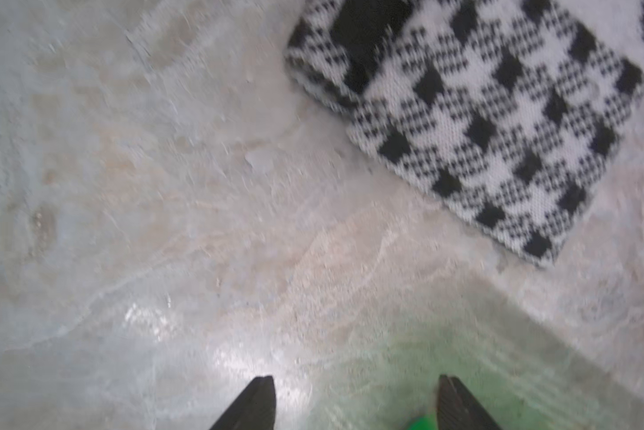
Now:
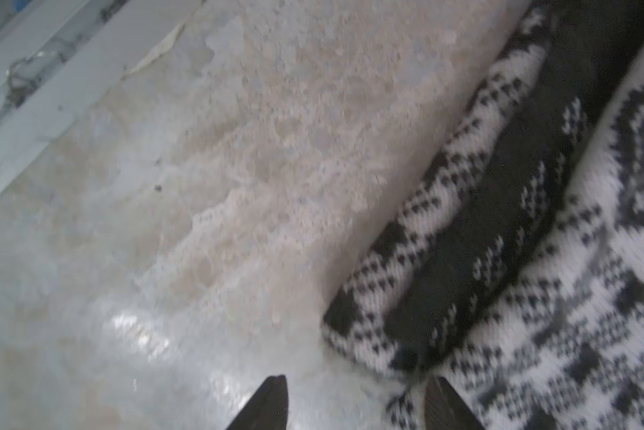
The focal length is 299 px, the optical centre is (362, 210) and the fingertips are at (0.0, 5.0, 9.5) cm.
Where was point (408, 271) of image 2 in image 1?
out of view
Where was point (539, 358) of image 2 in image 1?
[465, 58]
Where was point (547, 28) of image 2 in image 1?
out of view
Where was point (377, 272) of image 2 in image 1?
out of view
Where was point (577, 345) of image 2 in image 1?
[498, 48]
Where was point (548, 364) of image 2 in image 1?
[476, 68]
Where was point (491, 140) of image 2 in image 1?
out of view
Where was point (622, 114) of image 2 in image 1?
out of view
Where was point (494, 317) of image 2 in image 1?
[416, 6]
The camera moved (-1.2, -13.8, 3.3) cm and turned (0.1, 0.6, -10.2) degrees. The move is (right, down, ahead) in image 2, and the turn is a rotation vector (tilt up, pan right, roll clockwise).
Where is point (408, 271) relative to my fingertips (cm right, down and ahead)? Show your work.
Same point in image 1: out of view, so can't triangulate
Estimated depth ≈ 13.0 cm
Right of the camera ≈ 2.0 cm
Down from the camera ≈ 2.5 cm
From the fingertips = (right, down, depth) − fingertips = (2.0, 2.5, 13.0) − (0.0, 5.0, 9.5) = (2.0, -2.5, 3.5) cm
Would the fingertips close on that exact spot? no
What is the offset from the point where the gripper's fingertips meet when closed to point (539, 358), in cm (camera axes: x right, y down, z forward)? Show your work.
Same point in image 1: (465, 58)
Lens distortion: small
With the camera's turn undone = (465, 58) rotated by (-0.1, -0.6, 10.2) degrees = (487, 80)
Disparity in y = 80 − 358 = -278 px
Pixels from centre = 80 − 210 = -130 px
Depth = (focal length × move down − pixels from centre × move ahead) / disparity = (299 × (-13.8) − (-130) × 3.3) / (-278) = (-4126.2 − (-429)) / (-278) = -3697.2 / (-278) = 13.3 cm
Right of the camera ≈ 7.9 cm
Down from the camera ≈ 6.1 cm
From the fingertips = (right, down, depth) − fingertips = (7.9, 6.1, 13.3) − (0.0, 5.0, 9.5) = (7.9, 1.1, 3.8) cm
Would the fingertips close on that exact spot? no
